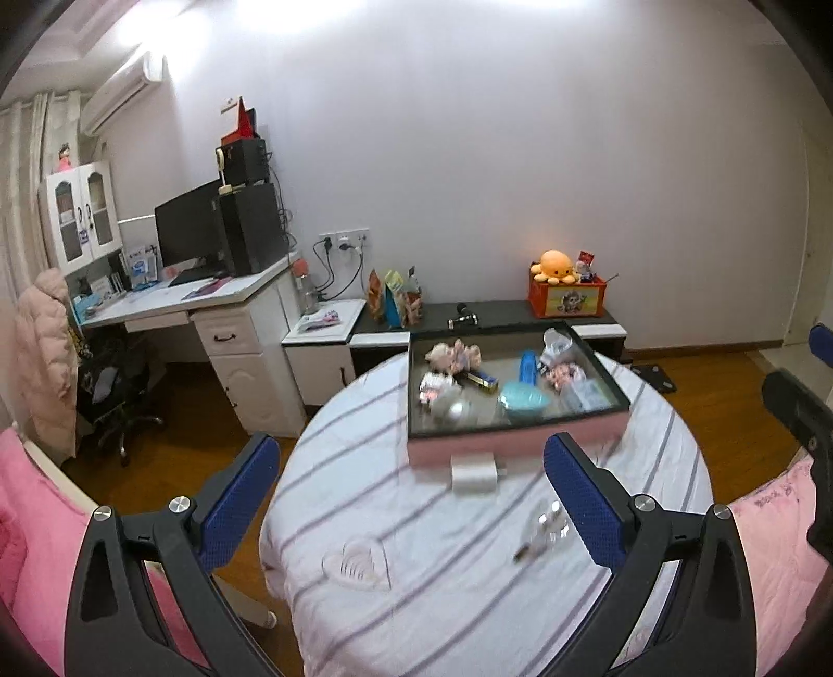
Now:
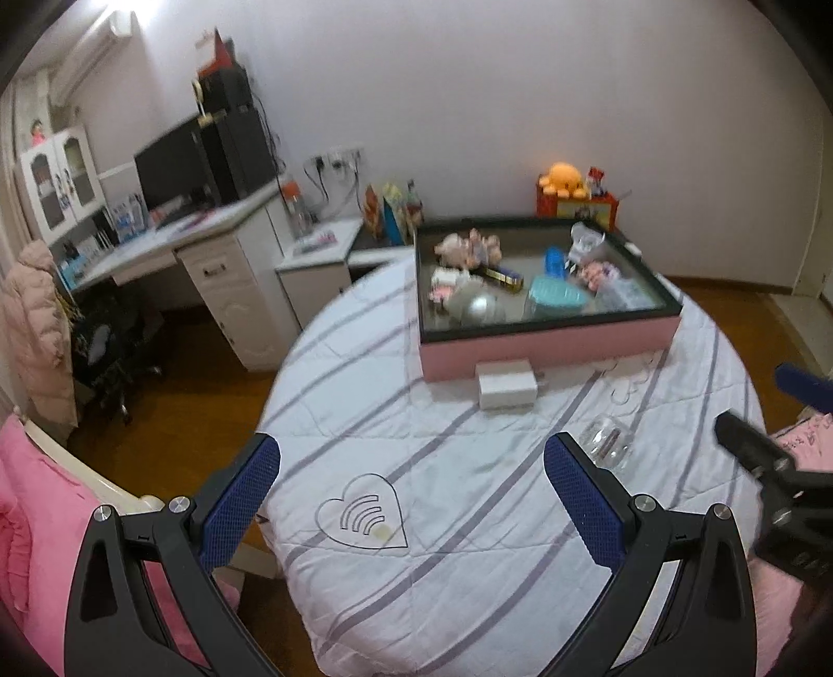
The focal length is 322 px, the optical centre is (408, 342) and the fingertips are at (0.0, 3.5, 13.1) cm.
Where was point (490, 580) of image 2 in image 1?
[452, 614]
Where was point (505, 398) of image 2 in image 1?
[471, 484]
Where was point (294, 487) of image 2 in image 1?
[305, 542]
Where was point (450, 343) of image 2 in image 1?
[431, 439]
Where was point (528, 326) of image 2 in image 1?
[495, 427]
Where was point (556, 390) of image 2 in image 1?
[514, 477]
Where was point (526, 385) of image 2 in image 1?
[489, 474]
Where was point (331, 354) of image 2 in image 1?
[336, 440]
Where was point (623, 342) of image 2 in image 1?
[576, 436]
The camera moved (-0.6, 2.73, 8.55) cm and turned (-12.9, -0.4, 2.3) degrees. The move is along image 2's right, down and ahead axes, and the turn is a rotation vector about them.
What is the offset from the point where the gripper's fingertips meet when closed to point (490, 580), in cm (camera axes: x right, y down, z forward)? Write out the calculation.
Same point in image 1: (452, 614)
Lens distortion: too large to triangulate
Estimated depth ≈ 16.1 cm
Right of the camera ≈ 5.3 cm
Down from the camera ≈ 15.4 cm
From the fingertips = (right, down, depth) - fingertips = (5.3, 15.4, 16.1) - (0.0, 3.5, 13.1) = (5.3, 11.9, 3.0) cm
Between the fingers? no
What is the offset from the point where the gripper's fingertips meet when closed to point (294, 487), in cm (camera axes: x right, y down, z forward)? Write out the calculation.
Same point in image 1: (305, 542)
Lens distortion: too large to triangulate
Estimated depth ≈ 22.9 cm
Right of the camera ≈ -9.2 cm
Down from the camera ≈ 11.7 cm
From the fingertips = (right, down, depth) - fingertips = (-9.2, 11.7, 22.9) - (0.0, 3.5, 13.1) = (-9.2, 8.2, 9.8) cm
Between the fingers? no
